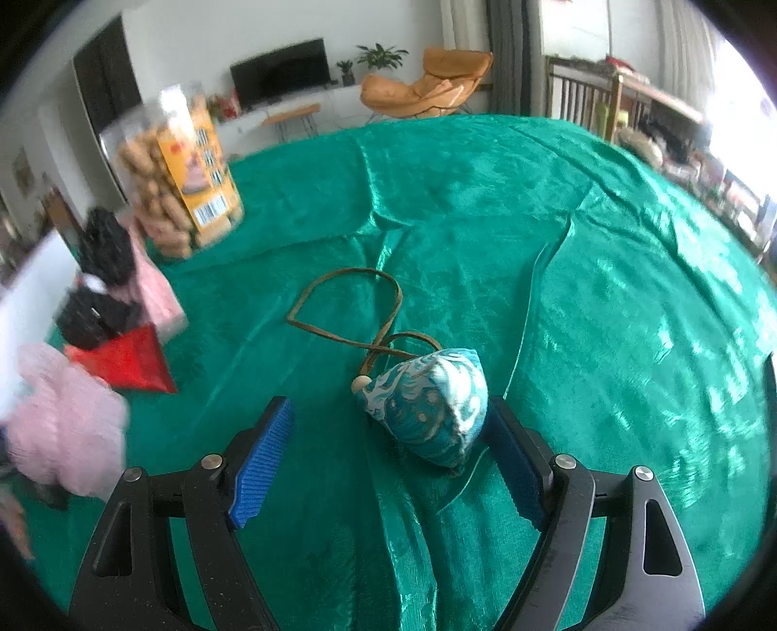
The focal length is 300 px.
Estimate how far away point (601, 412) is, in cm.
10.9
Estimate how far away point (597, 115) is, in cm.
132.6
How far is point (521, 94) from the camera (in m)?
1.812
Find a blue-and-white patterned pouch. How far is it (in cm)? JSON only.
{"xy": [428, 408], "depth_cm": 9.1}
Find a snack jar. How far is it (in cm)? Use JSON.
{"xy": [180, 180], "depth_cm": 19.2}
